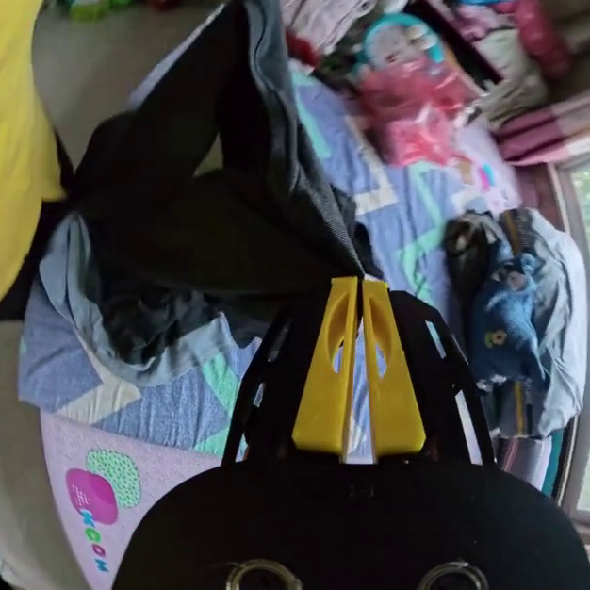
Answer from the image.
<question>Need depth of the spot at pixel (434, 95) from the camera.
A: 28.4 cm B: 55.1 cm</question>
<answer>B</answer>
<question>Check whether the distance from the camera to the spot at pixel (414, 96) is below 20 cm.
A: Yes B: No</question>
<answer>B</answer>
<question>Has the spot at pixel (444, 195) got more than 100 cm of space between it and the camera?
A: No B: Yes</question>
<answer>A</answer>
